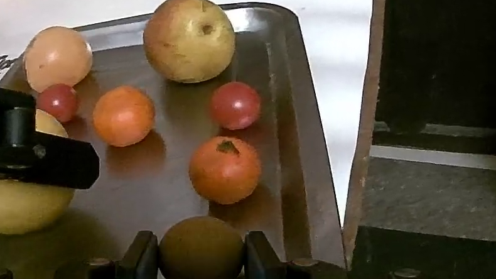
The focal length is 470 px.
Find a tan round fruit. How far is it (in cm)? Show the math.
Location: (189, 41)
Edge pixels: (144, 38), (235, 38)
Span in pixels = 235 - 144 = 91 px
True span ≈ 5.2 cm
Depth = focal length · true span / span in pixels = 470 · 5.2 / 91 = 26.9 cm
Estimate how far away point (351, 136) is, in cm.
22.7
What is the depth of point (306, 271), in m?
0.10
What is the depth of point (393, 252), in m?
0.89
